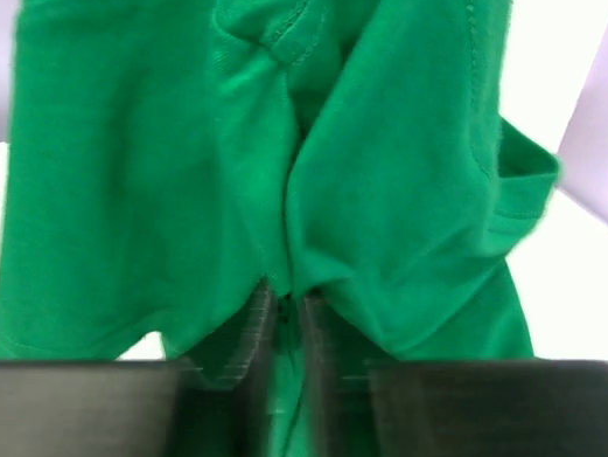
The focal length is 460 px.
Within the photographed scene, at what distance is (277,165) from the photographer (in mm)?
117

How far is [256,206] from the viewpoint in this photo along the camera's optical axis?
11.8 centimetres

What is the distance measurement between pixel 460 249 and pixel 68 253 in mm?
122

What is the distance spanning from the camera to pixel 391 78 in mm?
118

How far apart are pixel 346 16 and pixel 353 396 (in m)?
0.102

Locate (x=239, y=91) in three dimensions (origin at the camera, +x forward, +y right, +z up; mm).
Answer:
(116, -16, 35)

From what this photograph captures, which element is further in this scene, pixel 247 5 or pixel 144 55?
pixel 144 55

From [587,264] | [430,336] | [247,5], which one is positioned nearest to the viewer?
[247,5]

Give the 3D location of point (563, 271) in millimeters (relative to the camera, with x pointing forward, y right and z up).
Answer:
(509, 286, -48)

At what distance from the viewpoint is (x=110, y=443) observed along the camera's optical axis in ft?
0.100

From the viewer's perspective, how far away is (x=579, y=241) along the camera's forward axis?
55.0 centimetres

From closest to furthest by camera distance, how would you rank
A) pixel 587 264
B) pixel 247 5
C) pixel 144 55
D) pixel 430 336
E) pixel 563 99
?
pixel 247 5
pixel 144 55
pixel 430 336
pixel 563 99
pixel 587 264

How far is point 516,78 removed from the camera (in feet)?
1.390

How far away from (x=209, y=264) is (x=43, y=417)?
0.115 metres

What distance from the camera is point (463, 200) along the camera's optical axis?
13.5 centimetres

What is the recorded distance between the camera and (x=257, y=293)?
0.122 m

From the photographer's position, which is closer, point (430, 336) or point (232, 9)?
point (232, 9)

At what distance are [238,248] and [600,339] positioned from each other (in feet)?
1.477

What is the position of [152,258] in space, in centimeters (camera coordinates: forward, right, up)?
(14.9, -5.0, -1.0)

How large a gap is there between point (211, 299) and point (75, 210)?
5.0 centimetres

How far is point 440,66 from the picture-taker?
4.77 inches

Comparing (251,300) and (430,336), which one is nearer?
(251,300)

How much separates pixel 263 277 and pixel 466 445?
0.330ft
